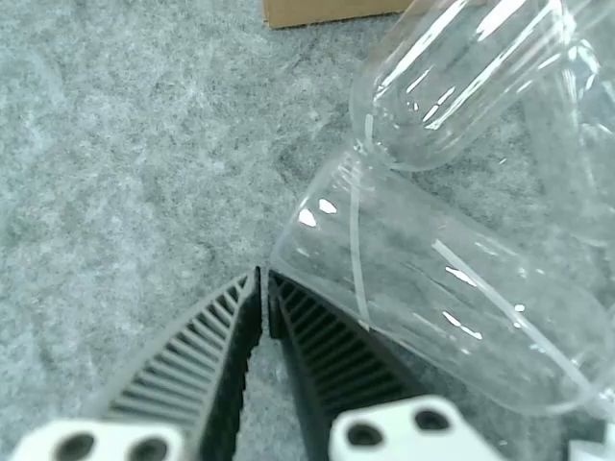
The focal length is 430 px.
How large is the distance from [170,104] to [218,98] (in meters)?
0.018

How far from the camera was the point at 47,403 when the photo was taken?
152mm

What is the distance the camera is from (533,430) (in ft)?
0.441

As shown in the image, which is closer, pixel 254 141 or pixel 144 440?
pixel 144 440

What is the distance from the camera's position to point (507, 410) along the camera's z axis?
13.6 centimetres

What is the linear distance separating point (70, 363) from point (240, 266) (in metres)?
0.069

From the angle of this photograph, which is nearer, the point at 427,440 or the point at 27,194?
the point at 427,440

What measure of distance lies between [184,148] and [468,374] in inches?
4.94

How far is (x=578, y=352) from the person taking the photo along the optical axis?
132 mm

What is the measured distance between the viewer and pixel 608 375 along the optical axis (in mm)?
130

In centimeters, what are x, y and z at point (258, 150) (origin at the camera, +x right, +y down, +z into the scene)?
(-1.8, -3.1, 15.9)

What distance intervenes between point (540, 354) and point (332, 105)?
0.355 ft

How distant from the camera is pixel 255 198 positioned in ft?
0.515

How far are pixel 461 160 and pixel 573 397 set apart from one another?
8.3cm

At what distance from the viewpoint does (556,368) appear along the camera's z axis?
0.132 metres

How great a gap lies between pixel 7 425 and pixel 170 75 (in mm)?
140

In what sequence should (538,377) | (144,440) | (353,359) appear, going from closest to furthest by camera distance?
(144,440), (353,359), (538,377)

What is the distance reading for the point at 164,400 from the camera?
3.33 inches

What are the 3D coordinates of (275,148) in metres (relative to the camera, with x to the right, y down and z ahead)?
(-0.012, -0.032, 0.159)

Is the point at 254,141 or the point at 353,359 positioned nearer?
the point at 353,359

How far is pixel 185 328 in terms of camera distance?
10.5 centimetres

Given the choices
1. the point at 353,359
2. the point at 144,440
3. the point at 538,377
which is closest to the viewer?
the point at 144,440

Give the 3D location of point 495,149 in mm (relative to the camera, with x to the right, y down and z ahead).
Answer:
(66, -30, 154)
